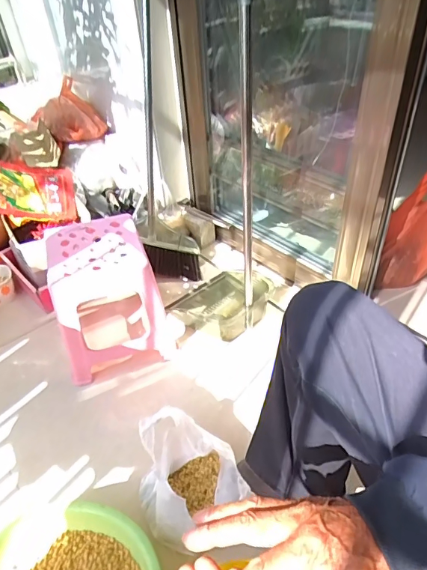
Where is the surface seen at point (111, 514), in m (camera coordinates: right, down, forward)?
(-0.176, 0.394, 0.719)

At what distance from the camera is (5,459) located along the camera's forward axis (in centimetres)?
91.2

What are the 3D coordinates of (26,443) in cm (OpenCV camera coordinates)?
(-41.4, 35.1, 94.5)

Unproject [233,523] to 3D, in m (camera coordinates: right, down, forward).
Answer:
(0.016, 0.191, 0.330)

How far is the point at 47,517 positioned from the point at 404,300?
3.531ft

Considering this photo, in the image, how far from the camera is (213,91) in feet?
5.322

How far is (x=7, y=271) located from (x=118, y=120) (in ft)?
1.927

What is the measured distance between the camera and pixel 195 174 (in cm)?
144.8

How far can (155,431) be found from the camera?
78.6 centimetres

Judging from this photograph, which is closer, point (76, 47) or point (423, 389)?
point (423, 389)

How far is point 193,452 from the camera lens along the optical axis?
85.3 cm

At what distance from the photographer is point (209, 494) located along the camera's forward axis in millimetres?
805

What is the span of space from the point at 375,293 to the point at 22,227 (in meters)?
1.068

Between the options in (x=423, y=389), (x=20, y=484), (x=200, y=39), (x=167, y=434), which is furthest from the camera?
(x=200, y=39)

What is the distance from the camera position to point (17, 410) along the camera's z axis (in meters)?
0.999

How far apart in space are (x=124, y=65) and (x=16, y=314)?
0.780 metres

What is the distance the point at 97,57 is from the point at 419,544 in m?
1.504

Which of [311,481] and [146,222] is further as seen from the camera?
[146,222]

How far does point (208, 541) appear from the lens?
1.085ft

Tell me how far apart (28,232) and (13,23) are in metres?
0.874

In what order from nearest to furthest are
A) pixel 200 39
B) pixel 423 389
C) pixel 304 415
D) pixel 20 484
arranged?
pixel 423 389
pixel 304 415
pixel 20 484
pixel 200 39

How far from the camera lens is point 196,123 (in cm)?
135.9

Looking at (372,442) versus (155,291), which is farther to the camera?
(155,291)
